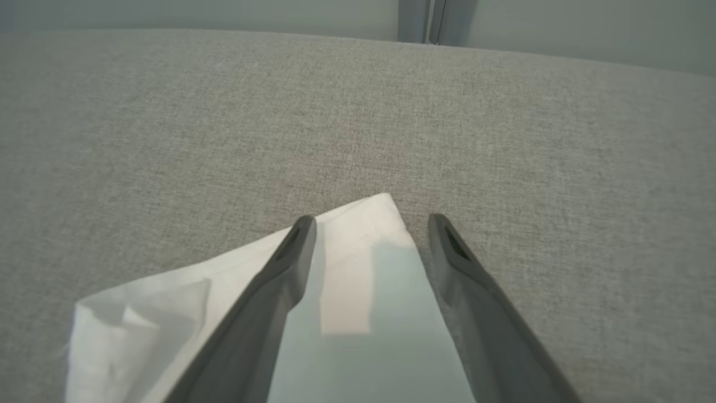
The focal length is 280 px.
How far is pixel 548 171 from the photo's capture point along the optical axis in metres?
0.118

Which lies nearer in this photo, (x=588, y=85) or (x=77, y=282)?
(x=77, y=282)

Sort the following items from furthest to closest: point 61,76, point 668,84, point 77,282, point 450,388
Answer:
point 61,76 > point 668,84 > point 77,282 > point 450,388

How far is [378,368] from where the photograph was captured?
0.095 meters

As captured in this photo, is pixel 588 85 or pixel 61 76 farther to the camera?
pixel 61 76

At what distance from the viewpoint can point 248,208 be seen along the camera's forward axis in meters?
0.120

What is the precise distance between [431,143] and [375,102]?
3.6cm

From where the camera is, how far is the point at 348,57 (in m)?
0.157

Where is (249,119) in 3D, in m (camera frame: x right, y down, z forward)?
(-0.053, -0.040, 0.139)

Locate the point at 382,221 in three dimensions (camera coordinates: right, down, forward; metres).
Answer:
(0.010, 0.008, 0.113)

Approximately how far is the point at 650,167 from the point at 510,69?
79mm

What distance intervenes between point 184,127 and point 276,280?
0.346 ft

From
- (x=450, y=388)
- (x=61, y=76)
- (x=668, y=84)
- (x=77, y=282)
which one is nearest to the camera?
(x=450, y=388)

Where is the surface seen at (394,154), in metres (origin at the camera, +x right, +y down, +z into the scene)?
(0.017, -0.021, 0.126)

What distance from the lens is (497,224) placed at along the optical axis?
0.111m

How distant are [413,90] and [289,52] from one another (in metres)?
0.077

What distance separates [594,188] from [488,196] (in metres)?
0.045

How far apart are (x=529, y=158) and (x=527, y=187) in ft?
0.047

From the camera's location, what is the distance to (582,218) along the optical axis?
0.359 ft

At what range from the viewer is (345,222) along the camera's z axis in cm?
11.4

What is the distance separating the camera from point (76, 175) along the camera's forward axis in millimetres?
133

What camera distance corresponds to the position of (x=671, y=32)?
1.093 ft

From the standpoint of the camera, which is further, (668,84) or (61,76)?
(61,76)
